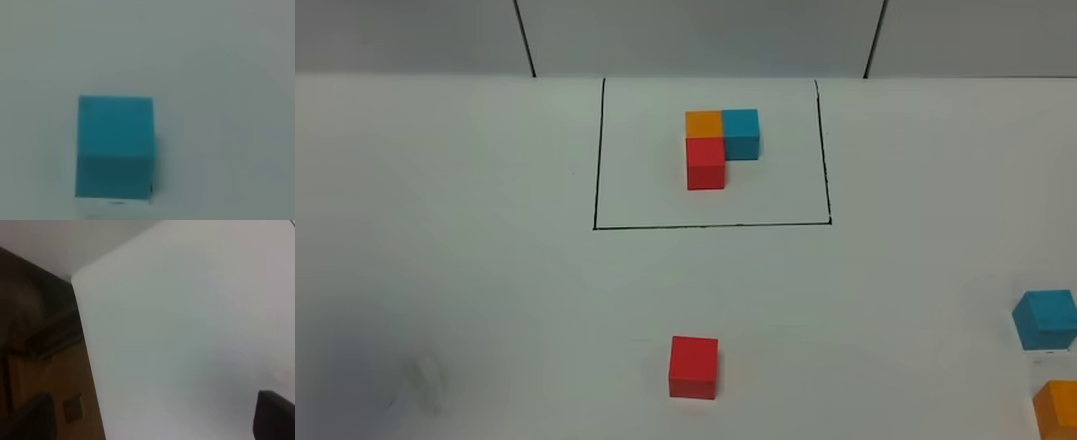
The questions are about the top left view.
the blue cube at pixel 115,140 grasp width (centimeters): 4.0
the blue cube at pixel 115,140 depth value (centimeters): 41.0
